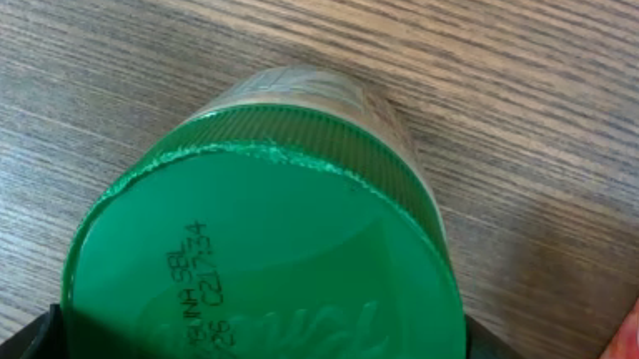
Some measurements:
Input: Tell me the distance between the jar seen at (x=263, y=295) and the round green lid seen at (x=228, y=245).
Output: approx 1 cm
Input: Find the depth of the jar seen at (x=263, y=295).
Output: 8 cm, roughly.
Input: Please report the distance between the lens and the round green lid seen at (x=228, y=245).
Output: Roughly 8 cm.
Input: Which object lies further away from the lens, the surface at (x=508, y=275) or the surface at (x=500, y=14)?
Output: It's the surface at (x=508, y=275).
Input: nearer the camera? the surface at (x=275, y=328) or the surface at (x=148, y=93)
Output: The nearer one is the surface at (x=275, y=328).
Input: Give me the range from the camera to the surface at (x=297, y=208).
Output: The camera is 8 cm from the surface at (x=297, y=208).
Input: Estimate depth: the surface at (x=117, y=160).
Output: 17 cm or so.
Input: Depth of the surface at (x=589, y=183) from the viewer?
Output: About 16 cm from the camera.
